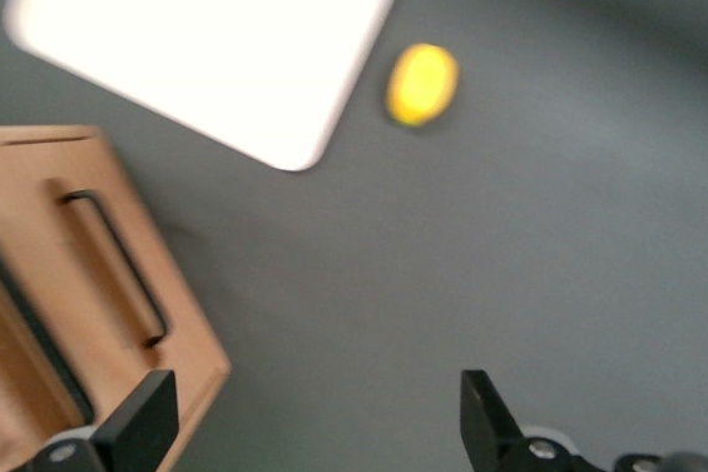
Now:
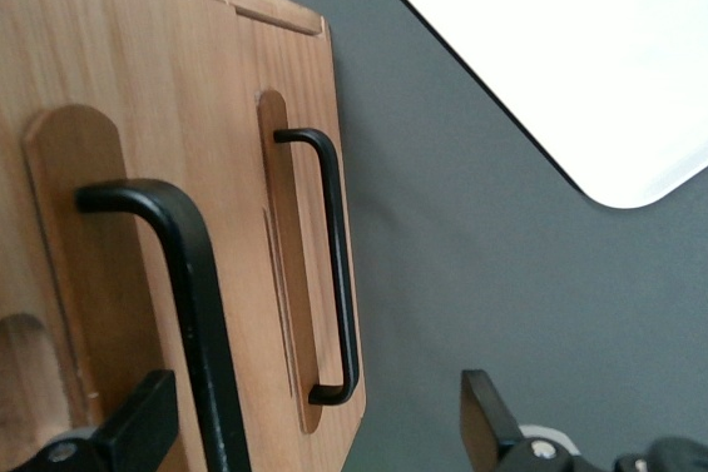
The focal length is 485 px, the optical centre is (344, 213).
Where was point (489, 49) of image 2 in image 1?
[194, 109]
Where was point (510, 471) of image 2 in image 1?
on the gripper
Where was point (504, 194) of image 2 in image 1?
[243, 189]
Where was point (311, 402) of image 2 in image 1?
[145, 348]
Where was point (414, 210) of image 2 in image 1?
[198, 221]
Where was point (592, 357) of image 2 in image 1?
[340, 266]
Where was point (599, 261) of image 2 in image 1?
[313, 205]
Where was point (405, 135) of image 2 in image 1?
[172, 177]
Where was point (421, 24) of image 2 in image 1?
[152, 109]
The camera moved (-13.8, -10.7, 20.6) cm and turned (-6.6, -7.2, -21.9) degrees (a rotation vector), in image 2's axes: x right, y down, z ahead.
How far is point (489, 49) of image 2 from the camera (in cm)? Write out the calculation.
In image 1: (194, 109)
Lens distortion: small
Without the rotation = (194, 109) rotated by (6.6, 7.2, 21.9) degrees = (313, 15)
Parallax in x = 313 − 489 = -176 px
Pixels from centre = 313 − 344 = -31 px
Depth = (focal length × move right − pixels from centre × move ahead) / parallax = (485 × (-13.8) − (-31) × 20.6) / (-176) = (-6693 − (-638.6)) / (-176) = -6054.4 / (-176) = 34.4 cm
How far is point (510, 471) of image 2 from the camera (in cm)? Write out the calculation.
In image 1: it moves with the camera, so can't triangulate
Depth ≈ 8.9 cm
